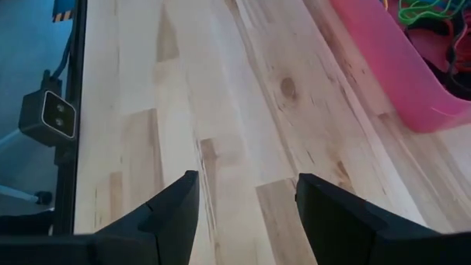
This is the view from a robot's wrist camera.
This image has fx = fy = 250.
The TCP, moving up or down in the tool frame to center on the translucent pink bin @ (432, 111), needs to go 0.2 centimetres up.
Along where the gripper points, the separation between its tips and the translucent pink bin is 10.7 centimetres.
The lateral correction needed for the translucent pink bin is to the right.
